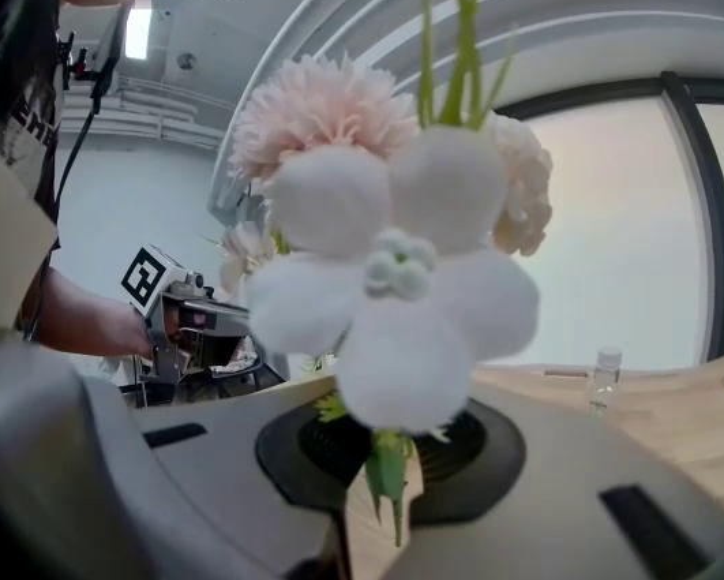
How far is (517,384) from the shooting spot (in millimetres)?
427

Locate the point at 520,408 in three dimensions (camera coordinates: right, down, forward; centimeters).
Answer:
(33.0, 26.7, 33.7)

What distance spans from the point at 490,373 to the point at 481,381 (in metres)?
0.06

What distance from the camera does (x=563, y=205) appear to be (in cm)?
56.0

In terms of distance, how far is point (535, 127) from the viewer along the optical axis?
56.3 centimetres

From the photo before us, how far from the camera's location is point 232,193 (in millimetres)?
1895

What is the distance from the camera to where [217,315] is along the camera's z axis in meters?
0.22

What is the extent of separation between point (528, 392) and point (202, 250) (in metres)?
3.06

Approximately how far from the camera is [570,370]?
0.40 metres

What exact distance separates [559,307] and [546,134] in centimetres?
77.7

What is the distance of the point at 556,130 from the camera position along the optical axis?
1.625 ft

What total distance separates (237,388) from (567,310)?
8.963 feet

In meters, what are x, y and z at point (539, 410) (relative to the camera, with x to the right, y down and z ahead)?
(0.362, 0.266, 0.310)

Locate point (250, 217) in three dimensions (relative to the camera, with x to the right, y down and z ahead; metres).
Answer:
(-1.340, -0.826, 2.243)

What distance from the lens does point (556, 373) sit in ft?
1.35

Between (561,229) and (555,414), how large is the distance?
72.4 centimetres

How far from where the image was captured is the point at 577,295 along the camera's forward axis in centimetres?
56.7

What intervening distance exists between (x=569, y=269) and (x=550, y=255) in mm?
99
